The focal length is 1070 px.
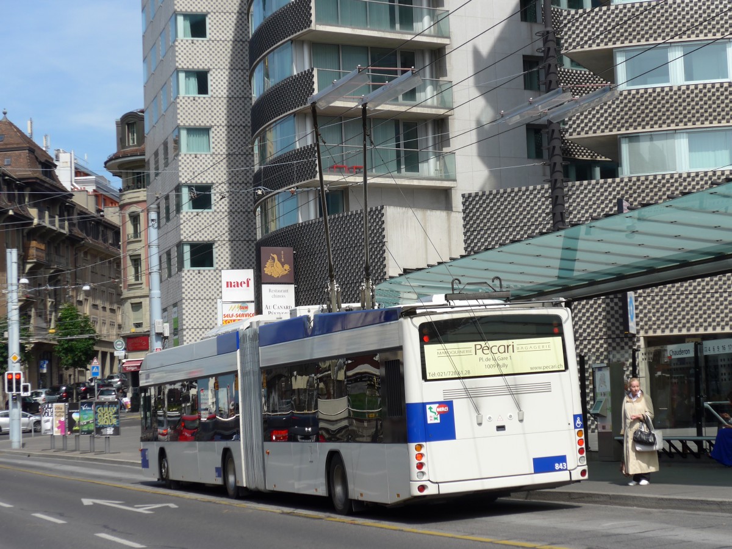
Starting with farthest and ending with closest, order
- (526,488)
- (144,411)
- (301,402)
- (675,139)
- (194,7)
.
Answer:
1. (194,7)
2. (675,139)
3. (144,411)
4. (301,402)
5. (526,488)

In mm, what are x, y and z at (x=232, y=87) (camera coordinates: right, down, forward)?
(-6482, -9093, 51906)

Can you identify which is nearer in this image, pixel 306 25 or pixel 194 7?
pixel 306 25

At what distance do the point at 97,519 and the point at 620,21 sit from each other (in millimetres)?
24292

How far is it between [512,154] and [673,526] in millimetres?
31700

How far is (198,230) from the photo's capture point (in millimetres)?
51531

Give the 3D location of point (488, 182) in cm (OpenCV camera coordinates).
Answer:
(483, -363, 4219)

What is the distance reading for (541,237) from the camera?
17656mm

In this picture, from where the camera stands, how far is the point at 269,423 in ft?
58.9

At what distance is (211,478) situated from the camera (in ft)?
68.3

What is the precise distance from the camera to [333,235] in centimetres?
3941

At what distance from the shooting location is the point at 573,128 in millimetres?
34688

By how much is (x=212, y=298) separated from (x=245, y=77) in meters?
10.9

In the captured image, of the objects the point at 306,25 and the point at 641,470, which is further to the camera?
the point at 306,25

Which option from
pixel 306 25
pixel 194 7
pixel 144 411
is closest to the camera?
pixel 144 411

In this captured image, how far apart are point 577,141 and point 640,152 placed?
2.36m

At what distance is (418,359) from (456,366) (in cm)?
53

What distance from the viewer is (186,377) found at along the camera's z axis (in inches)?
876

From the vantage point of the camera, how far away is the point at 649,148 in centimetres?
3366

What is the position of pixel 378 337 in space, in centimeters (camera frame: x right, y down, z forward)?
(17, 84, 1414)

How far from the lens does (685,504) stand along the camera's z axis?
532 inches

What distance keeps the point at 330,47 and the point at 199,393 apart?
22.6 m
